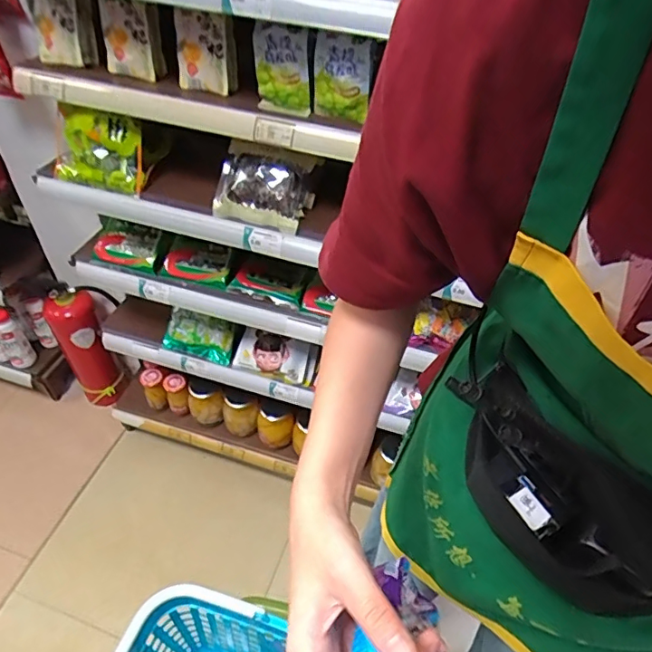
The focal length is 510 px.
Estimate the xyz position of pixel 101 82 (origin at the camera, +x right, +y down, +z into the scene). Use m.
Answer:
(-0.383, -0.416, 0.875)

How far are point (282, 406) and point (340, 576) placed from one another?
3.150ft

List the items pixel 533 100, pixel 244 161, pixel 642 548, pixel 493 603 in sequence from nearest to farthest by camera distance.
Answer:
pixel 533 100, pixel 642 548, pixel 493 603, pixel 244 161

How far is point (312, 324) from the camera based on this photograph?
38.84 inches

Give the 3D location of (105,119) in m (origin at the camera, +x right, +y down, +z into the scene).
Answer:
(-0.380, -0.355, 0.883)

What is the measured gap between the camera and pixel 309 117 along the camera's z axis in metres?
0.78

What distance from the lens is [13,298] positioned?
1.35 metres

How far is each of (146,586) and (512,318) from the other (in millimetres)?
1220

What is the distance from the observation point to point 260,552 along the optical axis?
1.33m

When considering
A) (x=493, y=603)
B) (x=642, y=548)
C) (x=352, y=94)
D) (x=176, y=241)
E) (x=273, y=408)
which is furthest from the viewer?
(x=273, y=408)

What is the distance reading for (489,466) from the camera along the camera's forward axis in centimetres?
43.4

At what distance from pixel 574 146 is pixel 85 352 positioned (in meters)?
1.39

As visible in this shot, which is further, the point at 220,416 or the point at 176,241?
the point at 220,416

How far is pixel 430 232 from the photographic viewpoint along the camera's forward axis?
0.926 ft

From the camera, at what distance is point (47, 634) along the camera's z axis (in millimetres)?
1120

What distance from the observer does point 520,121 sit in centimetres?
23.2

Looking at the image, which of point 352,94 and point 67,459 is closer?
point 352,94

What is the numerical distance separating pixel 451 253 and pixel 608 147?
0.09 metres

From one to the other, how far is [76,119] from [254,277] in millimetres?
414

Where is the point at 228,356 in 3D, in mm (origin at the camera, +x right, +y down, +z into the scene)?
(-224, 70, 1176)

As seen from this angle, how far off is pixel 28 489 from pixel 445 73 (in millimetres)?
1550

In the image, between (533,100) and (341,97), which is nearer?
(533,100)

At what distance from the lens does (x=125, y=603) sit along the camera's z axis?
1.20 metres
